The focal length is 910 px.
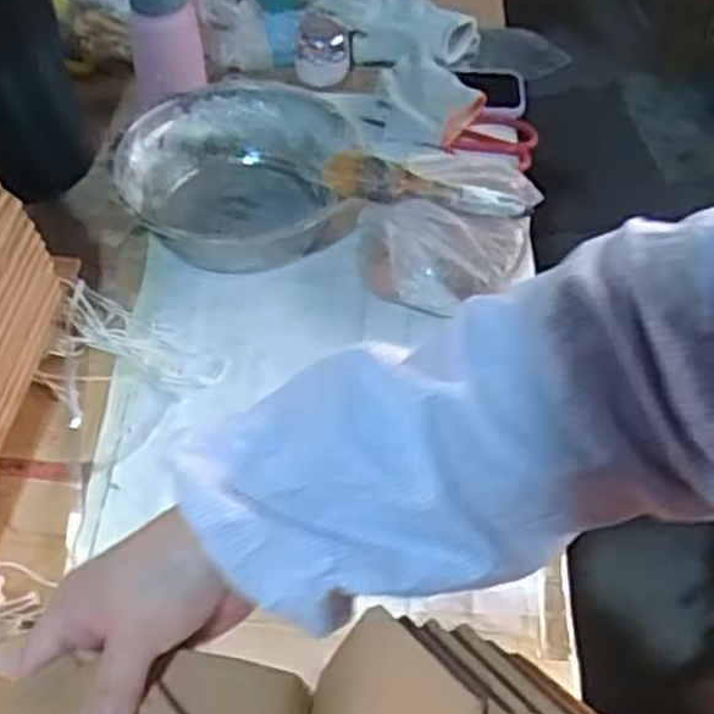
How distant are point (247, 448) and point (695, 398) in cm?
17.5

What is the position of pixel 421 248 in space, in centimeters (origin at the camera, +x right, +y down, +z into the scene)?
(5.3, -9.2, 80.6)

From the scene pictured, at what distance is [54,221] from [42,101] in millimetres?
124

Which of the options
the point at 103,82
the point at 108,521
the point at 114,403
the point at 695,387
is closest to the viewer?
the point at 695,387

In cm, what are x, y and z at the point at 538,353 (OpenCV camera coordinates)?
(6.7, 0.0, 35.4)

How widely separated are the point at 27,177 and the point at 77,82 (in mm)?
155

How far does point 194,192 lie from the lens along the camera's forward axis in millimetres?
929

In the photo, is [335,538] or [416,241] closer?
[335,538]

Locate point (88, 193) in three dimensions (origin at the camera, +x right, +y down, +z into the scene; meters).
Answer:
(-0.283, -0.169, 0.948)

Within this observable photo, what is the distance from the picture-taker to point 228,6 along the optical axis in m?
1.062

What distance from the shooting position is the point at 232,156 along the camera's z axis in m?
0.953

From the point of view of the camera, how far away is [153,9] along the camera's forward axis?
95.3cm

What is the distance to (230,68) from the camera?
3.440 ft

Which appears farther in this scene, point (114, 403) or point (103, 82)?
point (103, 82)

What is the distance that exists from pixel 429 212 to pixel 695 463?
0.509m

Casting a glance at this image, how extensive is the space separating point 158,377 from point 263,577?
43.0cm

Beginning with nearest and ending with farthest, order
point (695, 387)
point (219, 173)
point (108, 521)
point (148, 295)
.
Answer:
point (695, 387) < point (108, 521) < point (148, 295) < point (219, 173)

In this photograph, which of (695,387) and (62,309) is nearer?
(695,387)

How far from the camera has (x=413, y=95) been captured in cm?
99.9

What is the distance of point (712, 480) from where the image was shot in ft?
1.120

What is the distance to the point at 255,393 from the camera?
2.515 feet

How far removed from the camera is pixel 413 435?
0.356 metres
